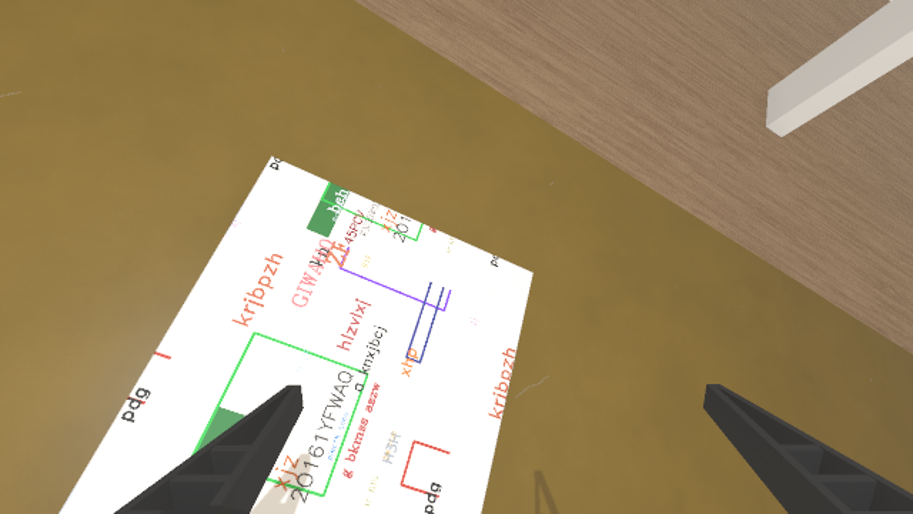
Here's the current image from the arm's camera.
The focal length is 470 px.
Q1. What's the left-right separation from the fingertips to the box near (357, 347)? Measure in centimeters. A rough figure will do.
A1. left 6 cm

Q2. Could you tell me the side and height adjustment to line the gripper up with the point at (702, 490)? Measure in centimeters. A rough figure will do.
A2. right 17 cm, down 19 cm

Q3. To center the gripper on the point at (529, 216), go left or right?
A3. right

